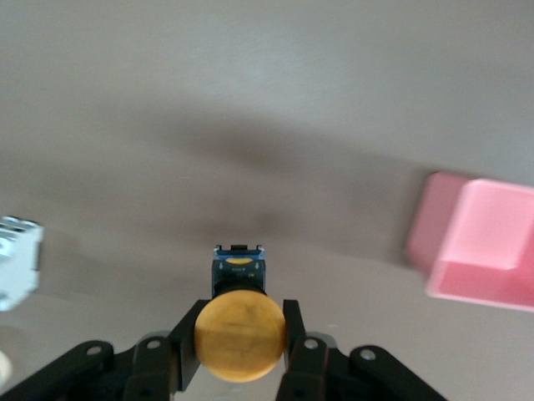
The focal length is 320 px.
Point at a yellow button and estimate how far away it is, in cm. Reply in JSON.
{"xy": [239, 327], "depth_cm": 13.1}
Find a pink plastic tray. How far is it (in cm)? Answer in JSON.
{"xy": [471, 236], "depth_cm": 34.6}
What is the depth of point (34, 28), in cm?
27.6
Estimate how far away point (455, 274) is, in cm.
32.5
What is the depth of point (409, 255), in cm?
34.7
